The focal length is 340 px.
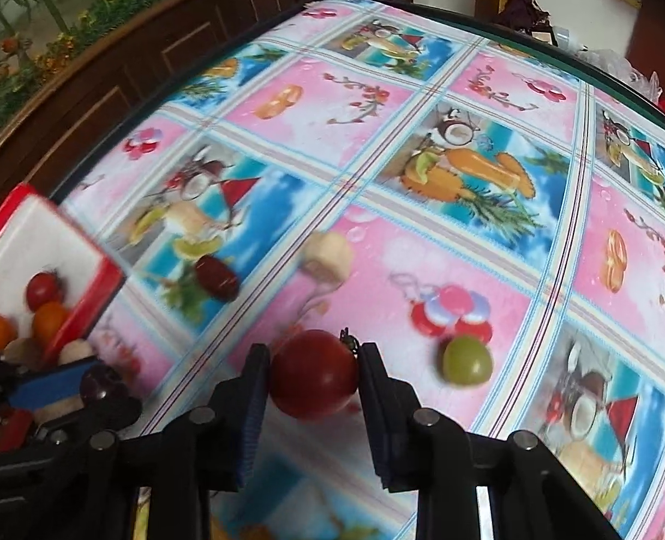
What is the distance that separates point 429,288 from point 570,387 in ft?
0.323

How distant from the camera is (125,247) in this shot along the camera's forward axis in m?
0.208

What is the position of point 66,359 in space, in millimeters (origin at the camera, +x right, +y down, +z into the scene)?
(-157, 54, 147)

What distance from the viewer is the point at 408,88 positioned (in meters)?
0.262

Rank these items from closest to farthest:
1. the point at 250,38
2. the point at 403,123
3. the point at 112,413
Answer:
the point at 112,413 < the point at 403,123 < the point at 250,38

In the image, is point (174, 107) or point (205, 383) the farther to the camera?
point (174, 107)

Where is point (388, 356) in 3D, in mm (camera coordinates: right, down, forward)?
(27, 42, 159)

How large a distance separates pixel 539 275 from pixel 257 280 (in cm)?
16.4

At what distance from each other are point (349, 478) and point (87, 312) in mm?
178

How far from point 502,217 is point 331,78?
0.653ft

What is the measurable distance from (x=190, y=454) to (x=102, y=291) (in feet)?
0.538

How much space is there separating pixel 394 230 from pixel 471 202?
5.6 centimetres

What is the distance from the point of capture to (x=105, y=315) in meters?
0.185

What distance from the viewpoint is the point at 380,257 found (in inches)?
7.27

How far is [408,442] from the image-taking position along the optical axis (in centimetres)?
7.0

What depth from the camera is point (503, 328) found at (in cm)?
15.8

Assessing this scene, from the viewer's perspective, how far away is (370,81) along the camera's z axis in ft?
0.887

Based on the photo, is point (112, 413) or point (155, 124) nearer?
point (112, 413)

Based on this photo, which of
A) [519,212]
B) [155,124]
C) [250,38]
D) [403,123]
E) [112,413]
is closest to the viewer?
[112,413]

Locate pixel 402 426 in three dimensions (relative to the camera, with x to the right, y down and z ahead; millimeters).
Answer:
(17, 38, 74)

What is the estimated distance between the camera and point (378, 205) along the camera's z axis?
0.202 metres

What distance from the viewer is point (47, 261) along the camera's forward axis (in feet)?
0.665

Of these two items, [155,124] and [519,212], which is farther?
[155,124]
